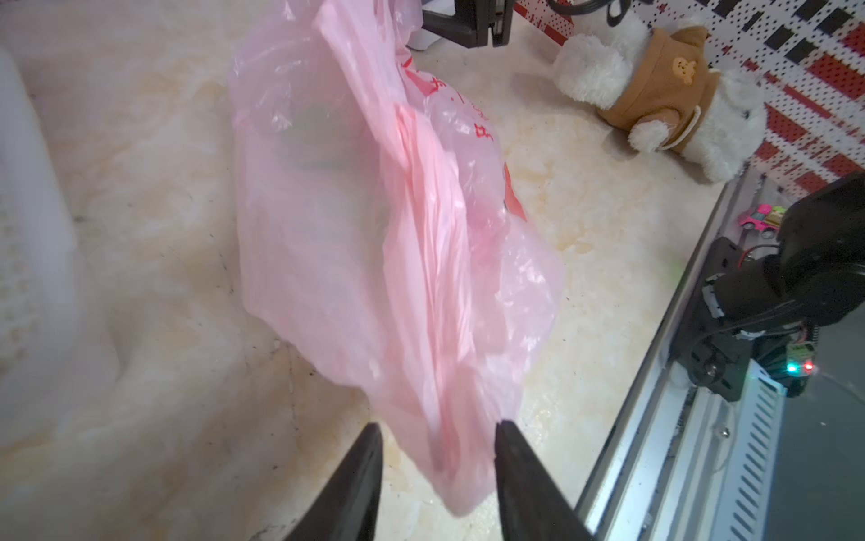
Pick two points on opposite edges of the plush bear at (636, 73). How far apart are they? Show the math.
Physical size ~ 29.5 cm
Edges: (564, 44), (765, 127)
Size in the image = sqrt((765 - 564)**2 + (127 - 44)**2) = 217 px
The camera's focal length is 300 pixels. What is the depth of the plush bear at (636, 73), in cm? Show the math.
Distance = focal length * physical size / size in the image = 300 * 29.5 / 217 = 40.8 cm
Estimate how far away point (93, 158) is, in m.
0.27
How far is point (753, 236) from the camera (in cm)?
41.1
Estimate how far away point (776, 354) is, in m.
0.31
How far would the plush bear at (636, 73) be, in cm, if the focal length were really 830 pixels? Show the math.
Distance = focal length * physical size / size in the image = 830 * 29.5 / 217 = 112.8 cm
